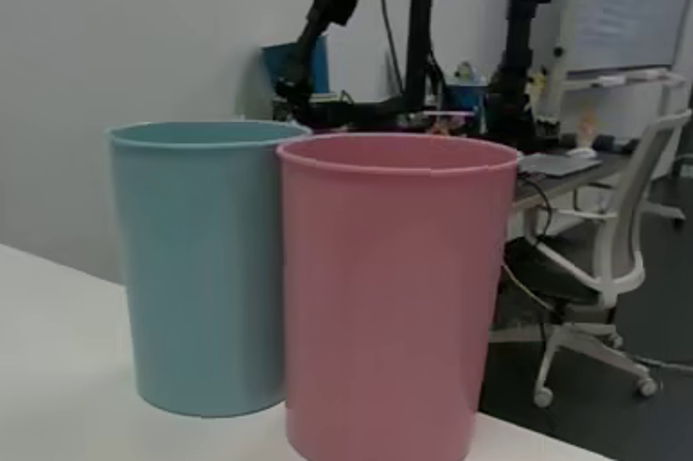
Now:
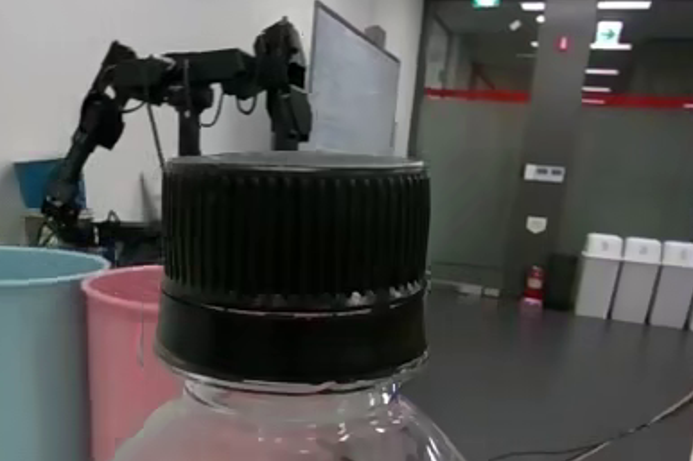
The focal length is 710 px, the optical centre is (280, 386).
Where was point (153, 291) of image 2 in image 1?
[349, 159]
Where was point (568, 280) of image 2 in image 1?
out of view
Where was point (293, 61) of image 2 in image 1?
out of view
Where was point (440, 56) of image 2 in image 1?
out of view
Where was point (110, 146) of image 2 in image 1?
[343, 22]
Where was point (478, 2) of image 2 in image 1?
out of view
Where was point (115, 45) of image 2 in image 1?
out of view
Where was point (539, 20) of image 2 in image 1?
out of view
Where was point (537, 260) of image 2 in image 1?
out of view
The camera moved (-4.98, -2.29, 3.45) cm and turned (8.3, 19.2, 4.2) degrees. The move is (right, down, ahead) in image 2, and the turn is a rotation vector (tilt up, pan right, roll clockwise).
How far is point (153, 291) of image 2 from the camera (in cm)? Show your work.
In image 1: (349, 159)
Lens distortion: small
With the camera's turn undone = (349, 159) rotated by (-8.3, -19.2, -4.2) degrees = (96, 269)
Parallax in x = 96 - 153 = -57 px
Pixels from centre = 96 - 280 = -184 px
Depth = (focal length * move right - pixels from centre * move ahead) / parallax = (710 * (-4.98) - (-184) * 3.45) / (-57) = (-3535.8 - (-634.8)) / (-57) = -2901 / (-57) = 50.9 cm
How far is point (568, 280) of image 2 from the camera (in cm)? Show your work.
In image 1: out of view, so can't triangulate
Depth ≈ 635.6 cm
